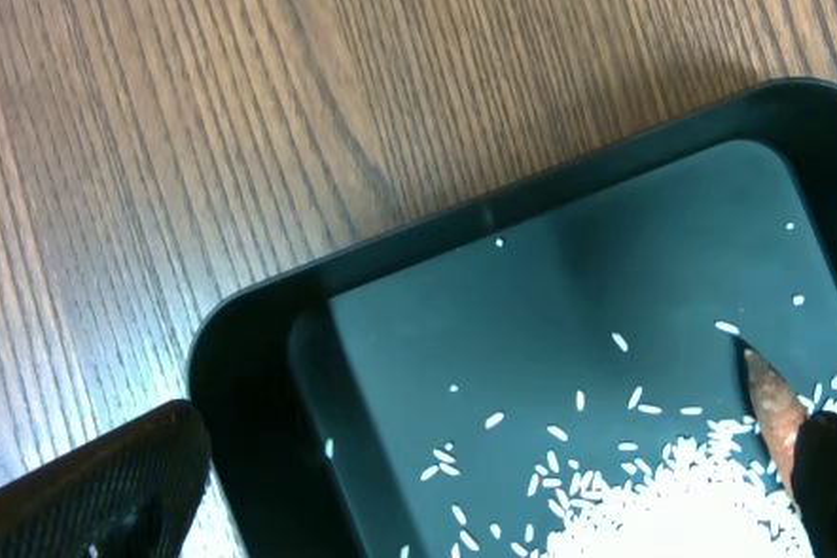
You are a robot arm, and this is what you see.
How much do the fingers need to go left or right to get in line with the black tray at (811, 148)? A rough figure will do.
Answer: Estimate: 0.09 m right.
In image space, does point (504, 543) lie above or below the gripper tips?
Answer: In the image, point (504, 543) is below the gripper tips.
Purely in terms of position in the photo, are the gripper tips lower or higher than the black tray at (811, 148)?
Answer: In the photo, the gripper tips appear lower than the black tray at (811, 148).
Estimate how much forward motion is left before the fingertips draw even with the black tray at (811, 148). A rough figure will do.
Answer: About 0.09 m.
